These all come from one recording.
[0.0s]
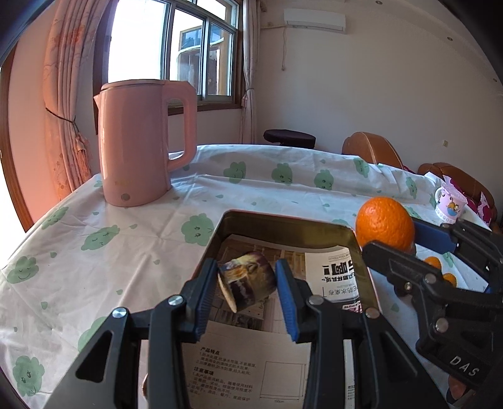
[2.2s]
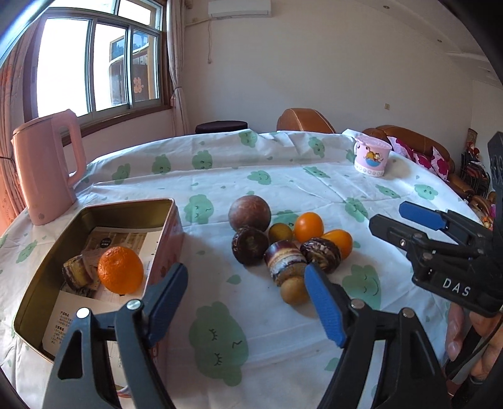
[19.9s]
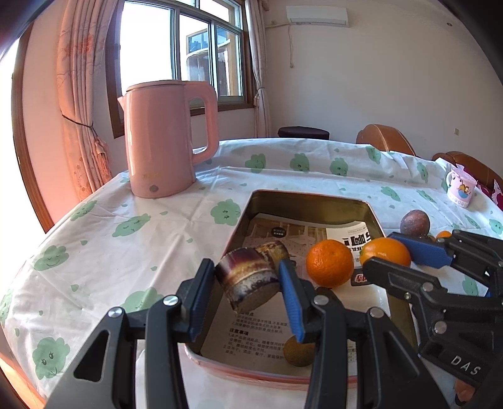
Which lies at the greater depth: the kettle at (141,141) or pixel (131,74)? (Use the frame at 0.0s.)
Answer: Pixel (131,74).
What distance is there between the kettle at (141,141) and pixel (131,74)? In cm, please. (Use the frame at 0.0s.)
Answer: Approximately 107.6 centimetres.
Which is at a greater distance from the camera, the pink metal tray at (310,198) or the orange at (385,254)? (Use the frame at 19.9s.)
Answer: The pink metal tray.
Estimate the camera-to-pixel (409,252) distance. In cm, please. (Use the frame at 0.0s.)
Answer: Approximately 8.4 centimetres.
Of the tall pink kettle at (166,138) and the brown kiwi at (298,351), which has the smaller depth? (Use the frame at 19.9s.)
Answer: The brown kiwi.
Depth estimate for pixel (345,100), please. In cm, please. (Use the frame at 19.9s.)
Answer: Approximately 185.7 centimetres.
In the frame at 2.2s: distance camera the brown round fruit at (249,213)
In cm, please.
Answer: Approximately 19.6 centimetres.
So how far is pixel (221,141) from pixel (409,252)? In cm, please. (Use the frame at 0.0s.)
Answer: Approximately 200.9 centimetres.
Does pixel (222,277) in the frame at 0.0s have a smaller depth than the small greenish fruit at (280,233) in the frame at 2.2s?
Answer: Yes.
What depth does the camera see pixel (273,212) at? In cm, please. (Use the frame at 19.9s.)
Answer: Approximately 25.1 centimetres.
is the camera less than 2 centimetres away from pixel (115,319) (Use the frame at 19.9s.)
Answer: No.
